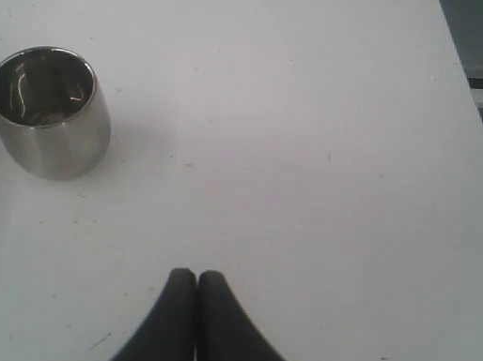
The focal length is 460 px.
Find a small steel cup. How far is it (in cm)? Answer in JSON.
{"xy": [47, 101], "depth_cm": 38.6}
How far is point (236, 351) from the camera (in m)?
0.082
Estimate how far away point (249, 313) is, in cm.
33.1
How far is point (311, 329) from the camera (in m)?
0.329
